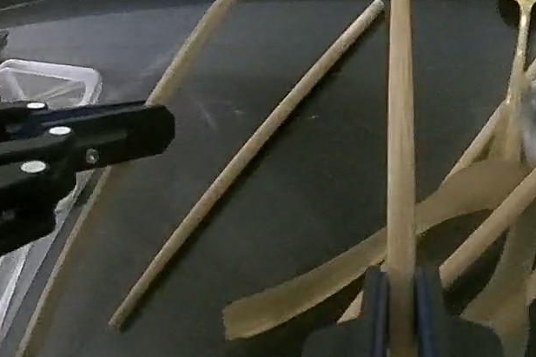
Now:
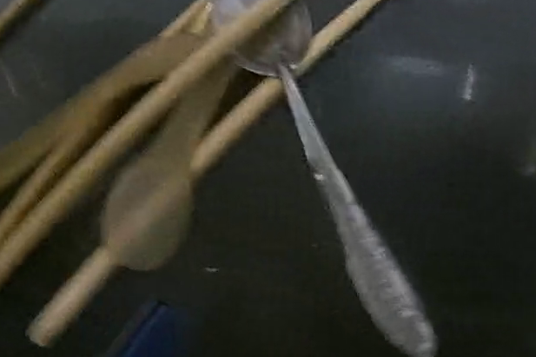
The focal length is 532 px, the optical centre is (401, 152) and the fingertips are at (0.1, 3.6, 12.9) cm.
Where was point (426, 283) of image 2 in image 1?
out of view
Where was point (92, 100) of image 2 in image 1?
[410, 231]
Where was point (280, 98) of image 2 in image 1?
out of view
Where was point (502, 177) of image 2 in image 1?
out of view
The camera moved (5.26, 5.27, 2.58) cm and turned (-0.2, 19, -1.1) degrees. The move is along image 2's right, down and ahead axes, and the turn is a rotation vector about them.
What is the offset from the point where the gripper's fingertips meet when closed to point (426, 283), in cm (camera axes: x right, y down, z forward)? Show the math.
Same point in image 1: out of view, so can't triangulate
Depth by eye ≈ 16.0 cm
Right of the camera = (x - centre x) × depth / focal length = (426 - 401) × 16.0 / 532 = 0.8 cm
Down from the camera = (y - centre y) × depth / focal length = (283 - 152) × 16.0 / 532 = 3.9 cm
Offset = (right, down, depth) - fingertips = (0.8, 3.9, 16.0) - (0.1, 3.6, 12.9) = (0.7, 0.3, 3.1) cm
Is that point where the fingertips would close? no
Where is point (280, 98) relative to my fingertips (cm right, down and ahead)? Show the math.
Same point in image 1: out of view, so can't triangulate
Depth by eye ≈ 19.8 cm
Right of the camera = (x - centre x) × depth / focal length = (280 - 401) × 19.8 / 532 = -4.5 cm
Down from the camera = (y - centre y) × depth / focal length = (98 - 152) × 19.8 / 532 = -2.0 cm
Offset = (right, down, depth) - fingertips = (-4.5, -2.0, 19.8) - (0.1, 3.6, 12.9) = (-4.6, -5.6, 6.9) cm
Is that point where the fingertips would close? no
